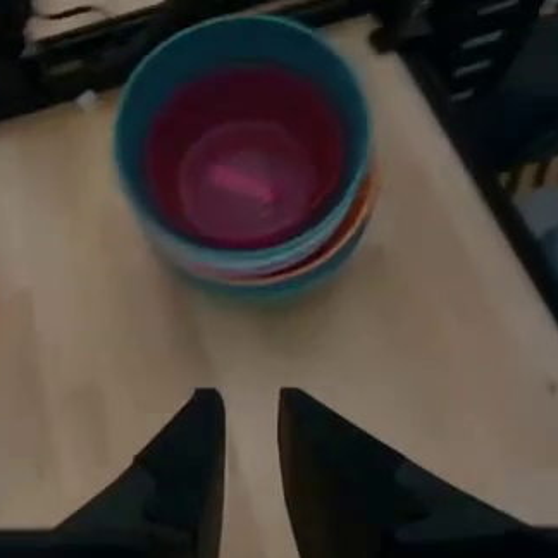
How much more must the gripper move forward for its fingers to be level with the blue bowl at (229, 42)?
I'd say 0.303 metres.

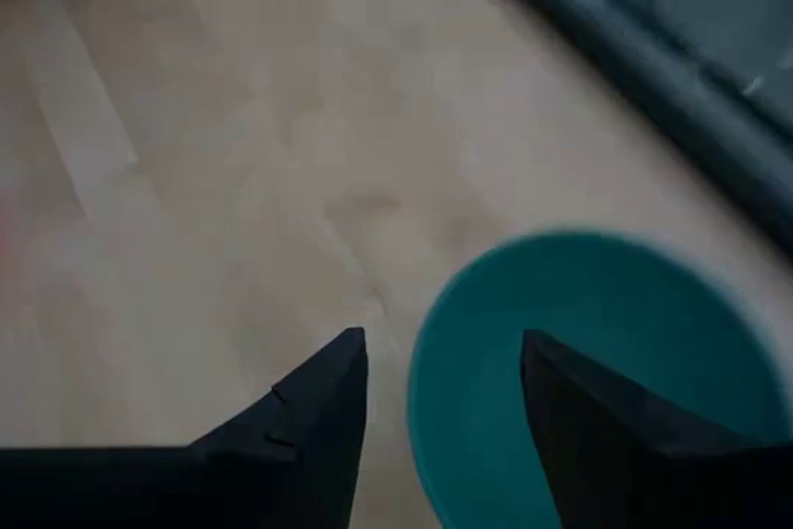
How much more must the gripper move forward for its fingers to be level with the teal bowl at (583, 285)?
I'd say 0.124 metres.

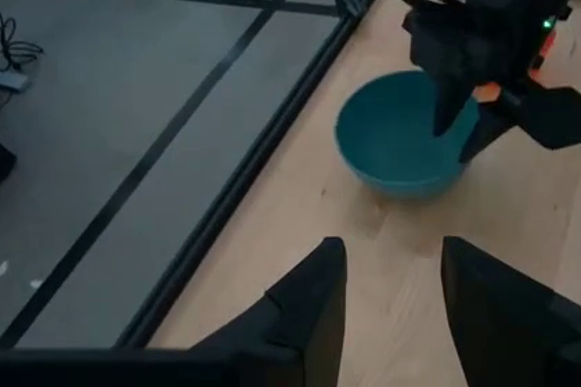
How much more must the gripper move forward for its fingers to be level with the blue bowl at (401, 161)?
I'd say 0.387 metres.

